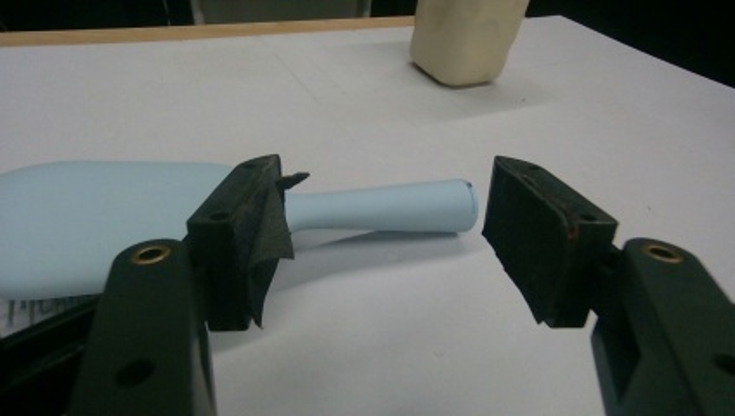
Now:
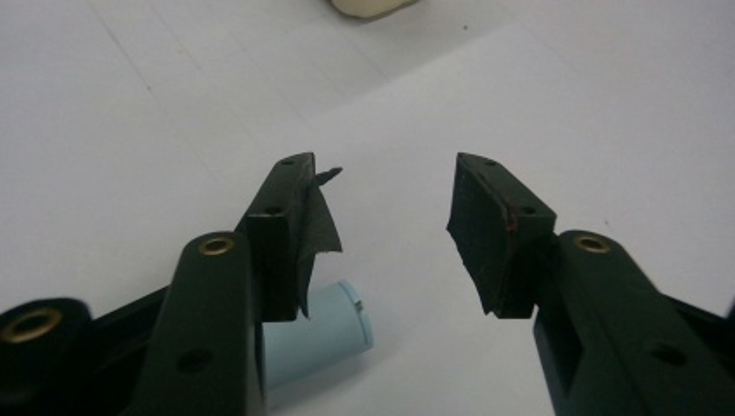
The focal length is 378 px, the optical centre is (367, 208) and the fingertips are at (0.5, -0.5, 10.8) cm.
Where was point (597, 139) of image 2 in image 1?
[630, 166]
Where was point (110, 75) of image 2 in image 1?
[290, 90]
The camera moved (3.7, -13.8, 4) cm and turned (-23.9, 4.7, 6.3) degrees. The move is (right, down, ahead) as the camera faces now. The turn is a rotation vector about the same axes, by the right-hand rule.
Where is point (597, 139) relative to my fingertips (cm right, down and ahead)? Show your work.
Same point in image 1: (630, 166)
Lens distortion: small
Without the rotation = (630, 166) rotated by (23.9, -4.7, -6.3) degrees = (608, -37)
Parallax in y = -37 - 139 = -176 px
Pixels from centre = -37 - 208 = -245 px
Depth = (focal length * move down - pixels from centre * move ahead) / parallax = (378 * (-13.8) - (-245) * 4) / (-176) = (-5216.4 - (-980)) / (-176) = -4236.4 / (-176) = 24.1 cm
Right of the camera = (x - centre x) * depth / focal length = (597 - 367) * 24.1 / 378 = 14.7 cm
Down from the camera = (y - centre y) * depth / focal length = (139 - 208) * 24.1 / 378 = -4.4 cm
From the fingertips = (right, down, depth) - fingertips = (14.7, -4.4, 24.1) - (0.5, -0.5, 10.8) = (14.2, -3.9, 13.3) cm
Between the fingers? no
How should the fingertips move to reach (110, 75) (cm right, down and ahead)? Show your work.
Same point in image 1: (290, 90)
Lens distortion: small
Without the rotation = (290, 90) rotated by (23.9, -4.7, -6.3) degrees = (205, -114)
Parallax in y = -114 - 75 = -189 px
Pixels from centre = -114 - 208 = -322 px
Depth = (focal length * move down - pixels from centre * move ahead) / parallax = (378 * (-13.8) - (-322) * 4) / (-189) = (-5216.4 - (-1288)) / (-189) = -3928.4 / (-189) = 20.8 cm
Right of the camera ~ -14.4 cm
Down from the camera ~ -7.4 cm
From the fingertips = (right, down, depth) - fingertips = (-14.4, -7.4, 20.8) - (0.5, -0.5, 10.8) = (-14.9, -6.9, 10.0) cm
Between the fingers? no
